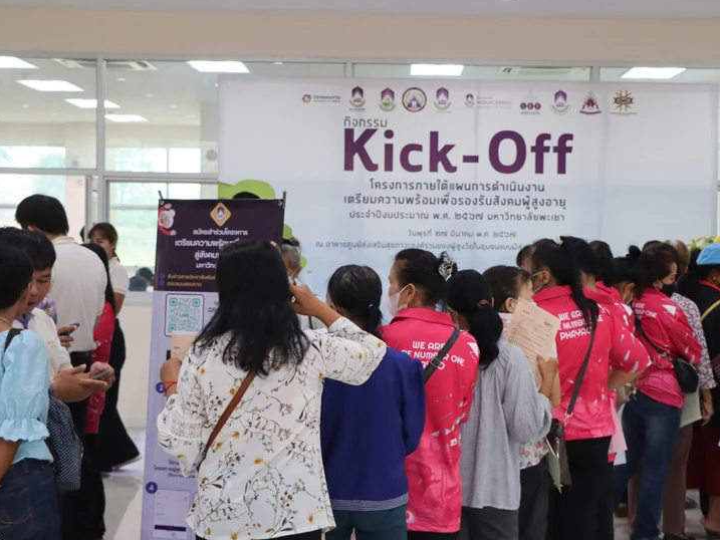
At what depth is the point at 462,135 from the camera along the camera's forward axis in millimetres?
7303

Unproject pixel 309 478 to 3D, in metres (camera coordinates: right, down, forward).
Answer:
(-0.12, 0.49, 2.36)

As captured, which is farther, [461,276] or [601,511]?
[601,511]

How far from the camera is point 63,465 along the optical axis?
2778 mm

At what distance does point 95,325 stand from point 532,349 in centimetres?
237

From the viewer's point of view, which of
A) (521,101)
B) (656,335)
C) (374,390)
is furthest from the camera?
(521,101)

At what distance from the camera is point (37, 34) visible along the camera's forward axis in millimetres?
8274

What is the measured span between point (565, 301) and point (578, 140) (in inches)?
159

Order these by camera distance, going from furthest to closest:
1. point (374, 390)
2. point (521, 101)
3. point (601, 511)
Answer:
point (521, 101) > point (601, 511) > point (374, 390)

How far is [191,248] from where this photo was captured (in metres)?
3.88

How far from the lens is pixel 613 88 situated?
726 cm

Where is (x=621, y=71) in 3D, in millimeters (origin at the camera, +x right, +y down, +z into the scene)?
(2156, -1640, 8116)

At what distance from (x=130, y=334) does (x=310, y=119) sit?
253 cm

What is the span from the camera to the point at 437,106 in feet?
23.9

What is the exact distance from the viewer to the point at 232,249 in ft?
7.61

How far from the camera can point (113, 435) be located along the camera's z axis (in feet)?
22.5

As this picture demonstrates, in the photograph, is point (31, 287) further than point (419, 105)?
No

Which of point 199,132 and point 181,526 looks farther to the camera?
point 199,132

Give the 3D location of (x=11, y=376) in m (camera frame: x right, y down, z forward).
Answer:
(-0.85, 0.26, 2.50)

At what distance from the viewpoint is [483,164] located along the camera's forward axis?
23.9ft

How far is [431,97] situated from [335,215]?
1107 millimetres

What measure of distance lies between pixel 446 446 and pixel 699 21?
626 centimetres

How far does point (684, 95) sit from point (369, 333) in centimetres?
540
